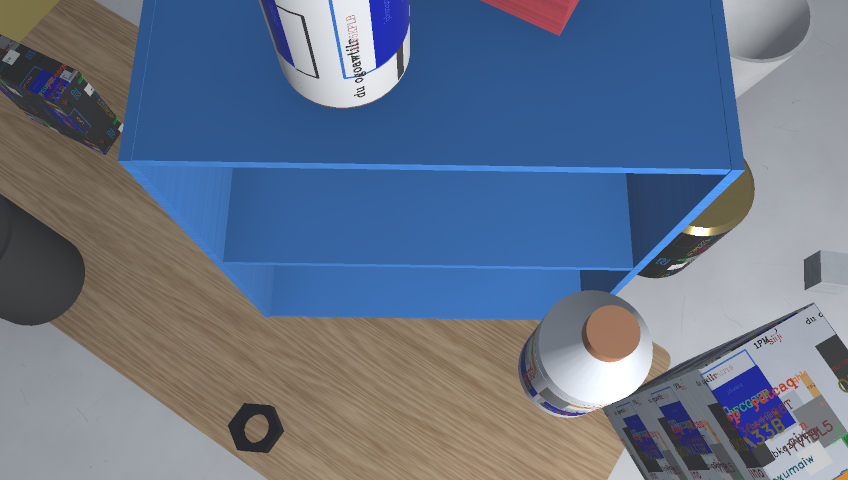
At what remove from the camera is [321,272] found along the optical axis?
0.560m

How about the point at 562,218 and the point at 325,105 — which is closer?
the point at 325,105

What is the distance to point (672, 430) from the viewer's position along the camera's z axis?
1.375 ft

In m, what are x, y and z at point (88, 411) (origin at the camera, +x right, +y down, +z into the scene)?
(-0.244, 0.125, 0.533)

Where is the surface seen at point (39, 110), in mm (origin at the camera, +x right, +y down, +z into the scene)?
(-293, -99, 559)

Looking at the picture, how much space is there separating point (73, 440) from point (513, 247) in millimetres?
350

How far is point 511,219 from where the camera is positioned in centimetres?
42.7

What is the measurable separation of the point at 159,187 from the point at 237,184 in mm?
117

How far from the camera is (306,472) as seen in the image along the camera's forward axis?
0.519m

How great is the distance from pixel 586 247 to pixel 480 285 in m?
0.148

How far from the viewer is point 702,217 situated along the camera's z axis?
18.30 inches

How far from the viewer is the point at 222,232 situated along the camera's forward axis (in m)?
0.416

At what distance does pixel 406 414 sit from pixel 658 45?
0.327 meters

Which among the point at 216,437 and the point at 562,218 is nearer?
the point at 562,218

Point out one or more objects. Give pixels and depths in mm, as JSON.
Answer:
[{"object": "cube", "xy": [826, 272], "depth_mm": 542}, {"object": "box", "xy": [56, 96], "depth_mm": 514}]

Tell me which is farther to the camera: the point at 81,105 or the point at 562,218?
the point at 81,105

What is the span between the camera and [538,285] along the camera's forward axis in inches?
21.95

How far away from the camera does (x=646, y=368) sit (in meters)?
0.440
